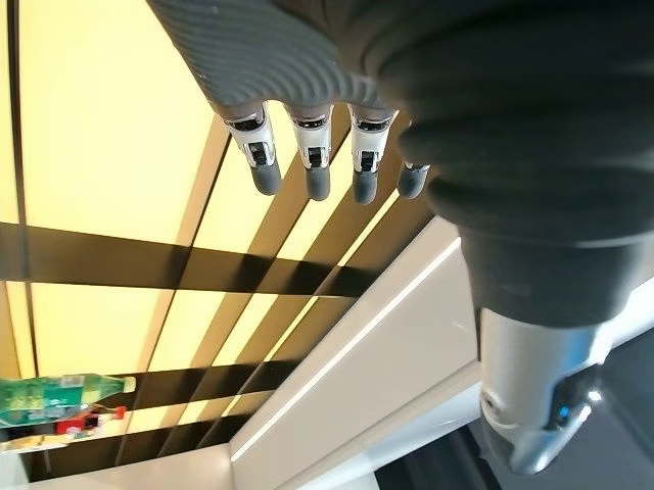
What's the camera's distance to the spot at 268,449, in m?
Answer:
1.35 m
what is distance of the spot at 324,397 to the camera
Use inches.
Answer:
43 in
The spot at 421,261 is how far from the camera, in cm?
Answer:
85 cm
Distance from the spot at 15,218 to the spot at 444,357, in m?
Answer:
0.88 m
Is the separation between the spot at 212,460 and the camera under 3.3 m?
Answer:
yes
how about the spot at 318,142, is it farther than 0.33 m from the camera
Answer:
no
